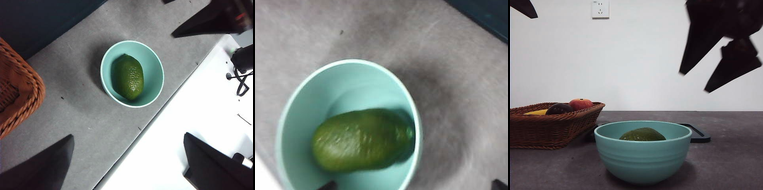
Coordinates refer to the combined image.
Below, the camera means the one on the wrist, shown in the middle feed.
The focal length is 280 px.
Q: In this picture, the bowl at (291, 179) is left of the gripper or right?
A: left
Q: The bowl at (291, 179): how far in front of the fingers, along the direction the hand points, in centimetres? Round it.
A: about 8 cm
